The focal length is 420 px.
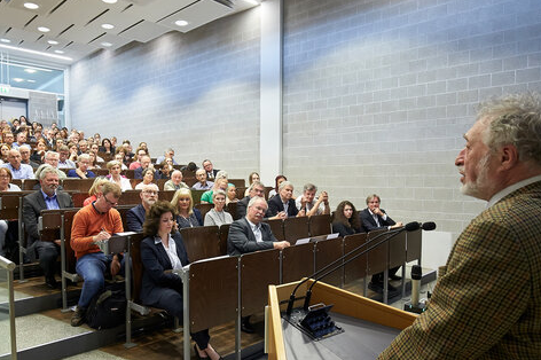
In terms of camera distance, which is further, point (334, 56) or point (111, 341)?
point (334, 56)

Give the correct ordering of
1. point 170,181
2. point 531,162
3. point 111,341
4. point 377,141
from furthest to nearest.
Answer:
1. point 377,141
2. point 170,181
3. point 111,341
4. point 531,162

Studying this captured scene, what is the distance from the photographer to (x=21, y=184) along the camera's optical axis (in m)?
4.79

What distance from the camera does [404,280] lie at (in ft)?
16.4

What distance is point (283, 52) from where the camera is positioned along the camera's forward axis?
26.3 feet

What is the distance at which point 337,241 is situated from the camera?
393 cm

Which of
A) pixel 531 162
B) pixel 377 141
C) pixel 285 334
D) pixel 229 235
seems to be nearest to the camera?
pixel 531 162

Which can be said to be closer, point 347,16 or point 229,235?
point 229,235

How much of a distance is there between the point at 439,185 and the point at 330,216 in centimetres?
185

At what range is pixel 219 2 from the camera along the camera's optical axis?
301 inches

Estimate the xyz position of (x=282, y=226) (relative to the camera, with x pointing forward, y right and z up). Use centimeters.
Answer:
(455, 11, -51)

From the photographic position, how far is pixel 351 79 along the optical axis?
7.15 meters

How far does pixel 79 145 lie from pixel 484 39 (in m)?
7.15

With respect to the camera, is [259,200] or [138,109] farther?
[138,109]

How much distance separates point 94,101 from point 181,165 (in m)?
4.85

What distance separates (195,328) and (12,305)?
112 cm

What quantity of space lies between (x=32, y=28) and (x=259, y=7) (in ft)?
17.0

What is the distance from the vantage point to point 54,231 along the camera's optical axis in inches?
144

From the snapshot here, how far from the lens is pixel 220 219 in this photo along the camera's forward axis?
4371 mm

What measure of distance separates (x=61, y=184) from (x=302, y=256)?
322 cm

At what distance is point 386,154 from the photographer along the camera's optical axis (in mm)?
6744

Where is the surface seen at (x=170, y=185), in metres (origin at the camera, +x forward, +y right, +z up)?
(5.52, -1.37, -0.07)

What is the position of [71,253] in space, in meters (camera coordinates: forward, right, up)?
(3.56, -1.80, -0.67)
